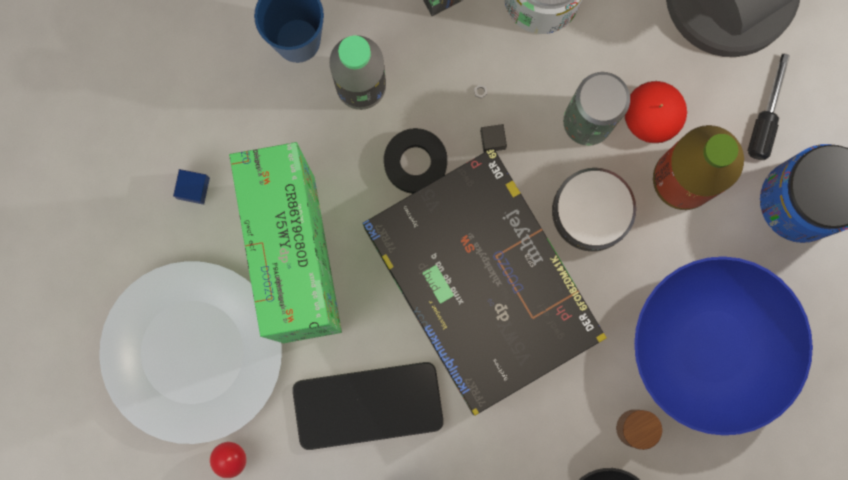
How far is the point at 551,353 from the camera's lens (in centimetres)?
149.1

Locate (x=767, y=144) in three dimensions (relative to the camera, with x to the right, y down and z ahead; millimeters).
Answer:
(358, -99, 1556)

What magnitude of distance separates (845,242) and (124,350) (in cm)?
76.2

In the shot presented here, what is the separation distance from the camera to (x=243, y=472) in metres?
1.54

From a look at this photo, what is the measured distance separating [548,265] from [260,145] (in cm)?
33.2

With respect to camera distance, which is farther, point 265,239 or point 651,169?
point 651,169

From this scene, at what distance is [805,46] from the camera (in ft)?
5.22

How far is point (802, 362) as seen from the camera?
1.52 metres

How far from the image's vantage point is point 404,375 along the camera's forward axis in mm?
1547

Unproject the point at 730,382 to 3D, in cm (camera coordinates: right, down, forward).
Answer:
(31.8, 14.8, 155.1)

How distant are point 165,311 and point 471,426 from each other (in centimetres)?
34.0

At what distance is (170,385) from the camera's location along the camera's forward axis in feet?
5.08

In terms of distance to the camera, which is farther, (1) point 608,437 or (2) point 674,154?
(1) point 608,437

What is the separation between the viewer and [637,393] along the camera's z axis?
1.55 meters

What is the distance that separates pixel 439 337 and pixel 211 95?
0.36m

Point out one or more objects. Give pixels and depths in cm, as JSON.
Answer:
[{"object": "can", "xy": [594, 209], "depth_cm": 153.7}, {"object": "jar", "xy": [808, 194], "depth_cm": 145.0}]

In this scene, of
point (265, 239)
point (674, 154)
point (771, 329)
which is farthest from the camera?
point (771, 329)

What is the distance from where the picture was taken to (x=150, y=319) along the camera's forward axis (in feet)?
5.10
